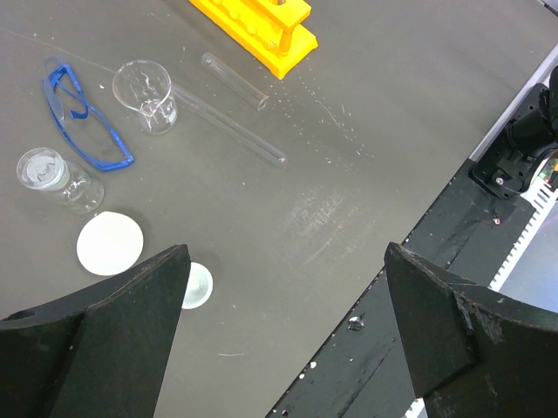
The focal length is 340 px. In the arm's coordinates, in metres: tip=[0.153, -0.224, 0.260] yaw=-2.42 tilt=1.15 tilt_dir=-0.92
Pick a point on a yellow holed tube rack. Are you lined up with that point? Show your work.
Yellow holed tube rack: pixel (262, 28)
Spot straight below the gripper: (257, 285)
Gap right in the image ≈ -0.002 m
Gap up in the image ≈ 0.314 m
Image right, in the arm's axes = (cos(yaw), sin(yaw)) = (cos(-2.42), sin(-2.42)) = (-0.751, -0.661)
Image up, in the arm's axes = (-sin(yaw), cos(yaw)) = (0.661, -0.751)
Move = gap right · image right + gap up · image up = -0.002 · (-0.751, -0.661) + 0.314 · (0.661, -0.751) = (0.209, -0.234) m
New position = tip + move = (0.153, -0.224) + (0.209, -0.234) = (0.362, -0.458) m
Distance to move = √(0.209² + (-0.234)²) = 0.314 m
Lined up (within 0.02 m)? 0.314 ≥ 0.02, so no
